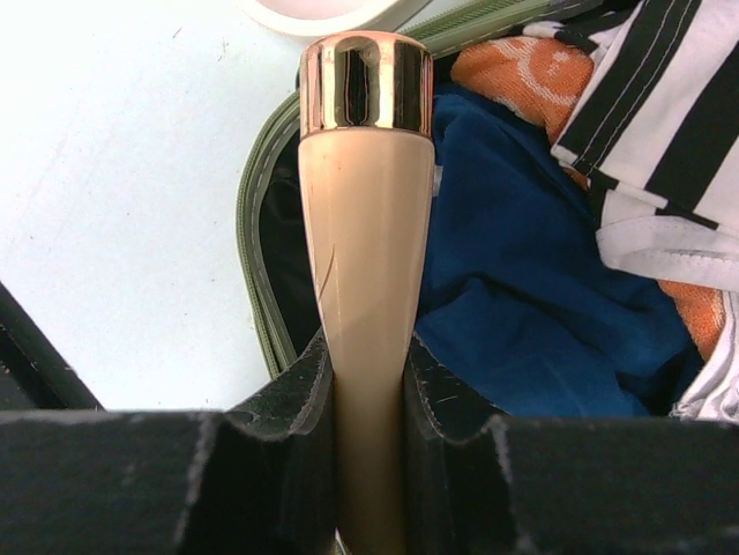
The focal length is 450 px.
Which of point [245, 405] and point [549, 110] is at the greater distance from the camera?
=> Point [549, 110]
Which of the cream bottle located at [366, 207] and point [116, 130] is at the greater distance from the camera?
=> Point [116, 130]
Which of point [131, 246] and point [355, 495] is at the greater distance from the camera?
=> Point [131, 246]
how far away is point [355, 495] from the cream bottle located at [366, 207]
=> 6.6 cm
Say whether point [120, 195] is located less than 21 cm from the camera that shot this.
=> No
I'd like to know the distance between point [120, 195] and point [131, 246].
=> 4.0 cm
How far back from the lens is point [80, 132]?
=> 34.5 cm
